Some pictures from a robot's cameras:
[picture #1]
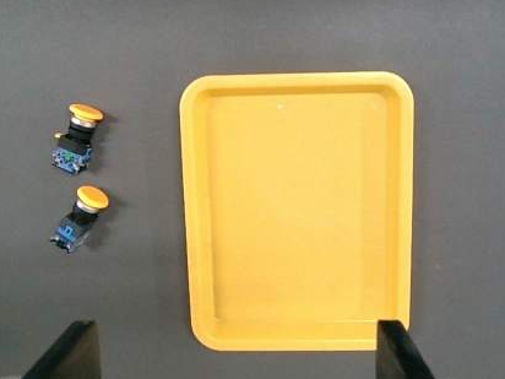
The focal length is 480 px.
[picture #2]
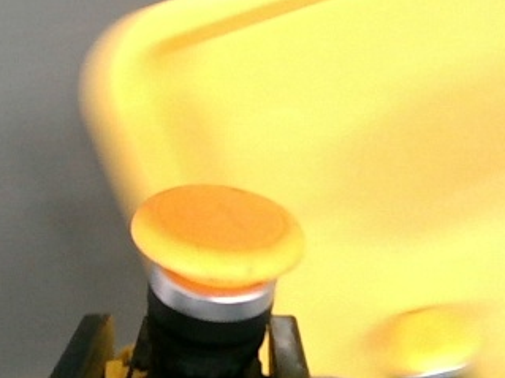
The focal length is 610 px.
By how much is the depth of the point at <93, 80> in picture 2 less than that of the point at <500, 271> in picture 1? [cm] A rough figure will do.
31 cm
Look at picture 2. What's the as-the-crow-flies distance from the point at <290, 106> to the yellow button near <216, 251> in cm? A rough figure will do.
17 cm
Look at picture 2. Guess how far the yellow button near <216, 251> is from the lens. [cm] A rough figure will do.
13 cm
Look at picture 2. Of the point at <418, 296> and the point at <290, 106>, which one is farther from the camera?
the point at <418, 296>
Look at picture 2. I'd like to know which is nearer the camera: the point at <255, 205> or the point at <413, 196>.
the point at <255, 205>
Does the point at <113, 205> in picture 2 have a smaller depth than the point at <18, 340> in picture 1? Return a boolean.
true
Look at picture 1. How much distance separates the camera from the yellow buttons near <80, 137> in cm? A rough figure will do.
56 cm
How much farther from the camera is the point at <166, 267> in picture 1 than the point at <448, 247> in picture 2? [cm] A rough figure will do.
29 cm
